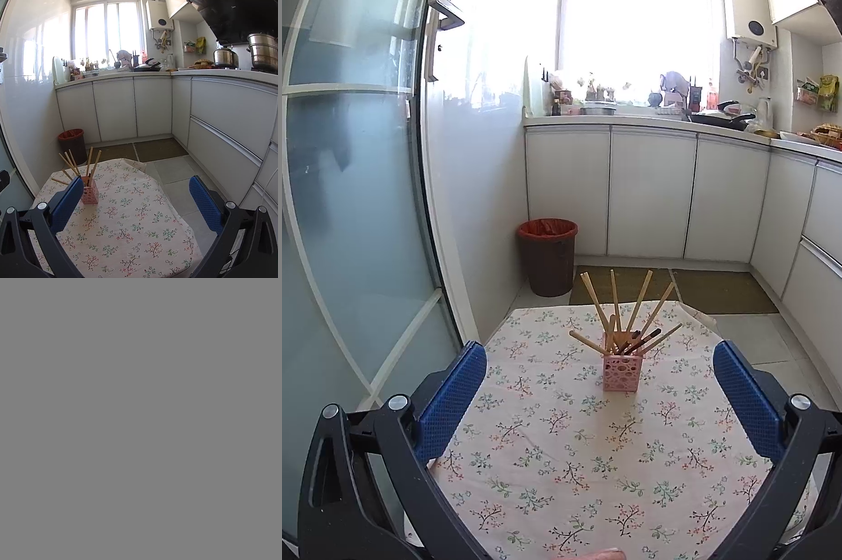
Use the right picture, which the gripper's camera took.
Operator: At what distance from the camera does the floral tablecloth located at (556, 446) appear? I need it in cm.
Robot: Roughly 39.3 centimeters.
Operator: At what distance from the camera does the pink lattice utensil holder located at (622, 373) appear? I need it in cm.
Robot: Roughly 48.5 centimeters.
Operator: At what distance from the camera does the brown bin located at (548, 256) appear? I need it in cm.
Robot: Roughly 115.4 centimeters.
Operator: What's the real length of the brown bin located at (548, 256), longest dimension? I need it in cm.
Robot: Roughly 37.6 centimeters.
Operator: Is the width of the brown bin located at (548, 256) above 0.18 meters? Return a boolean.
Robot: True
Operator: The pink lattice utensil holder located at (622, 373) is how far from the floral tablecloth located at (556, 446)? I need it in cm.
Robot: Roughly 18.0 centimeters.
